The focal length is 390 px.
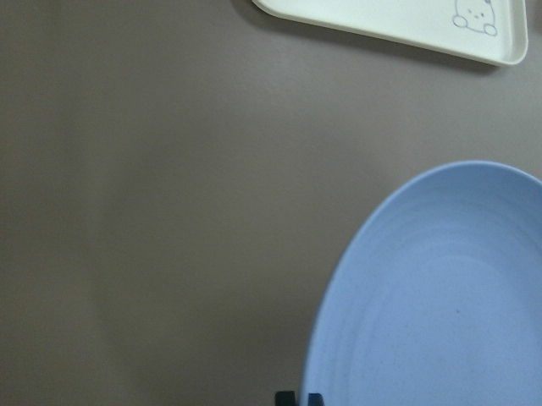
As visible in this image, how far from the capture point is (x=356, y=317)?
0.604ft

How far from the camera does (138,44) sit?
10.31 inches

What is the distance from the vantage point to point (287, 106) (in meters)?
0.298

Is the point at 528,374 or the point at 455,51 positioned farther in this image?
the point at 455,51

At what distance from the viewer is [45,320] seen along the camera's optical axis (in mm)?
227

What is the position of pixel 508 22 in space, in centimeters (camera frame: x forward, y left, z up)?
(40.4, -24.5, 18.9)

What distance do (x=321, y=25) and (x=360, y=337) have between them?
0.246 m

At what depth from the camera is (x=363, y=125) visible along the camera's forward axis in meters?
0.322

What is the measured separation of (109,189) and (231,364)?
14.0 cm

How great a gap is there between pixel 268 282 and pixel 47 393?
0.484ft

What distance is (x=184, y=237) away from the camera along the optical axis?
0.261 m

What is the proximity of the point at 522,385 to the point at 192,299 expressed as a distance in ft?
0.648

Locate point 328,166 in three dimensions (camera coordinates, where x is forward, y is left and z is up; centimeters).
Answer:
(30.6, -4.4, 3.0)

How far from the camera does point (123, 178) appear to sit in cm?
25.0

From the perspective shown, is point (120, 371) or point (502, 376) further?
point (120, 371)

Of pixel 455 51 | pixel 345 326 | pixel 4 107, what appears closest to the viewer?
pixel 345 326

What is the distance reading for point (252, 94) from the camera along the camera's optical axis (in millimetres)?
289

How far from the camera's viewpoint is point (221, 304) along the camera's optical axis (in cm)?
26.5

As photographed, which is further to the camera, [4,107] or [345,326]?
[4,107]

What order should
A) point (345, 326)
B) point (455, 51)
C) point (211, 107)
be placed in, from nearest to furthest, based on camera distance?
point (345, 326)
point (211, 107)
point (455, 51)

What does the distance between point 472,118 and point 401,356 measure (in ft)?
0.874

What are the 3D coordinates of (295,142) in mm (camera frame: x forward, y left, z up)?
(298, -18, 48)

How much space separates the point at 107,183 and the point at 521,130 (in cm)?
38.5
